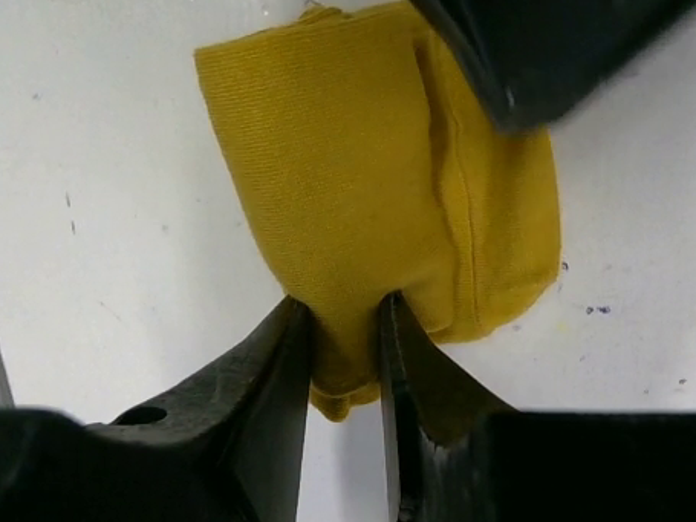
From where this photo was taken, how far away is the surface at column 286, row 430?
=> About 10.6 cm from the camera.
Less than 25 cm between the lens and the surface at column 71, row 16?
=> yes
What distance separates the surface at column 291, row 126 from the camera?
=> 11.4 cm or so.
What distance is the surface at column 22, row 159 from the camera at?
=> 16.8 cm, roughly.
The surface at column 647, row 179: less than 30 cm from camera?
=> yes
